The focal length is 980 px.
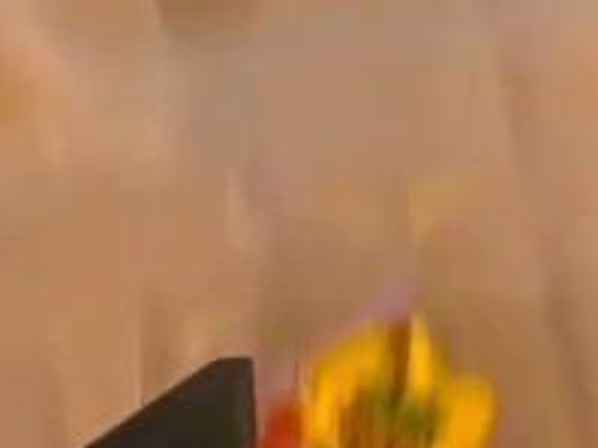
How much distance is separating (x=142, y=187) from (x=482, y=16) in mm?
143

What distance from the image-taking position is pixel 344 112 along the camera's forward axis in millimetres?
365

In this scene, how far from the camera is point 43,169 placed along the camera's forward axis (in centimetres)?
36.4

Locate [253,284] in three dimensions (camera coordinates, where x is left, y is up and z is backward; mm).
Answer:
(15, -22, -356)

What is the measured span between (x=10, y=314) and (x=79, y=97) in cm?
8.2

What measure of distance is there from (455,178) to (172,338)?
118 millimetres

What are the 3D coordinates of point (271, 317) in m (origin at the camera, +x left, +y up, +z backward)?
(0.009, -0.033, -0.353)

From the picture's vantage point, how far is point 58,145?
0.365 metres

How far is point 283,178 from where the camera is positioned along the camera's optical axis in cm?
36.2

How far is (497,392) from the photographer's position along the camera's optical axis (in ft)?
1.143

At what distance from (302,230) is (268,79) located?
0.058 m

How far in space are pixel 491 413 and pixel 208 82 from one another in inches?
6.25

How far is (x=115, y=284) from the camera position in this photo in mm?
357

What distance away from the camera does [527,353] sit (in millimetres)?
351

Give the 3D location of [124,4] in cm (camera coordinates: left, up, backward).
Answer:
(6.4, 8.2, -37.3)

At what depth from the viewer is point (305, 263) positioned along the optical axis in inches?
14.04

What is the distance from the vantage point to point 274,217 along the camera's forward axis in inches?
14.16

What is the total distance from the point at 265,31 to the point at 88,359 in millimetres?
136
